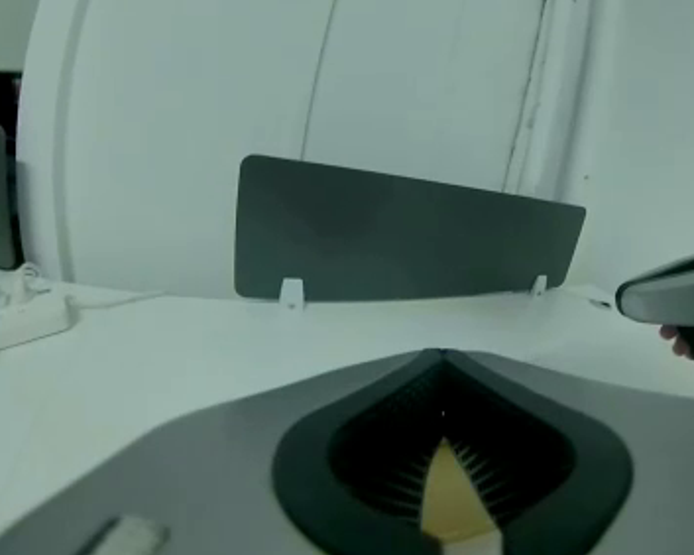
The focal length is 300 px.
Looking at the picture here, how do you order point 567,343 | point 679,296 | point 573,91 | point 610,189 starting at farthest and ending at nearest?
1. point 610,189
2. point 573,91
3. point 567,343
4. point 679,296

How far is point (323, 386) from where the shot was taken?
9.1 centimetres

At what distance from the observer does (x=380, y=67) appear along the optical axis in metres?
0.492

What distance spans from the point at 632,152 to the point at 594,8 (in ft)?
1.584

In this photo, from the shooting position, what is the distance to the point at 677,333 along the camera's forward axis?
133mm

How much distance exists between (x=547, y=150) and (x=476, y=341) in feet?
1.541

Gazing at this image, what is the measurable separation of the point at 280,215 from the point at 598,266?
94.1 centimetres

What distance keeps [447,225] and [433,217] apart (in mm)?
36

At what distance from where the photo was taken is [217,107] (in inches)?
18.84

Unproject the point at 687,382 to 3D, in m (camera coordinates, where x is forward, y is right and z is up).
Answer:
(0.346, 0.621, -0.264)

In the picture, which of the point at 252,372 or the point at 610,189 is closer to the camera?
the point at 252,372

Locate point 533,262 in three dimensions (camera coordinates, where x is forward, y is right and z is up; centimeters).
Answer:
(63.4, 45.0, 1.9)

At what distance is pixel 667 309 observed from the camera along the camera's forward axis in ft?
0.384

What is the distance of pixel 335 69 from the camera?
0.483 m

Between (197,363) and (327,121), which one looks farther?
(327,121)

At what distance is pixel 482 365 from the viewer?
3.87 inches

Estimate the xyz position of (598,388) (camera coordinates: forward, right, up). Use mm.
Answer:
(60, 61, -33)

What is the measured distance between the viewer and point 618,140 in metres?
0.604

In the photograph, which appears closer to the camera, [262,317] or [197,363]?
[197,363]

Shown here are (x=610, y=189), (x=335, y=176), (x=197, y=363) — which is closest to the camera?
(x=197, y=363)

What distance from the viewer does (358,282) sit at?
1.837 feet

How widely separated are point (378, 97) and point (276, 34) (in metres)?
0.229

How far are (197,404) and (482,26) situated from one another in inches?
33.77
